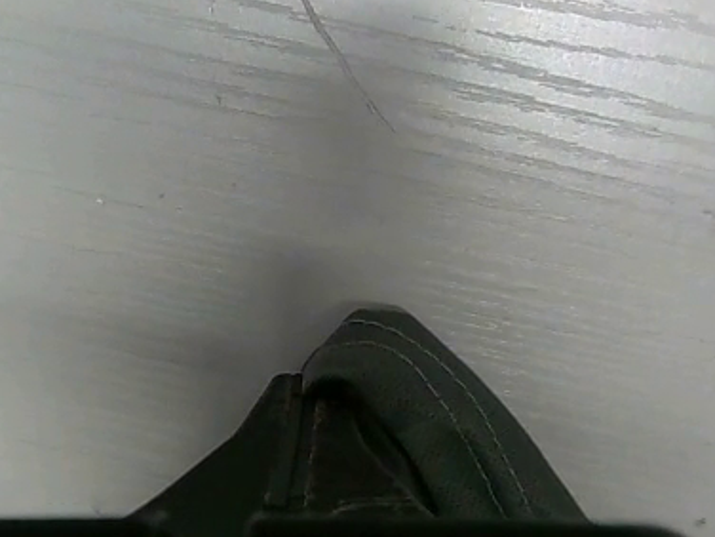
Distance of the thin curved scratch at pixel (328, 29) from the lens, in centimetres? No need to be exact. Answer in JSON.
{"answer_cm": 13}
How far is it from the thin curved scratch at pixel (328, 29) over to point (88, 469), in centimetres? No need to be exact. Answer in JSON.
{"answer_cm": 10}
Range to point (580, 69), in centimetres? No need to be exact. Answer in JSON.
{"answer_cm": 13}
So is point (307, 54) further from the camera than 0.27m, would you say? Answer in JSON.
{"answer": false}
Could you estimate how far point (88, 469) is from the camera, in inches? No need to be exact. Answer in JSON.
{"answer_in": 6}
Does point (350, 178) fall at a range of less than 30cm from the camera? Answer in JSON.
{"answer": true}
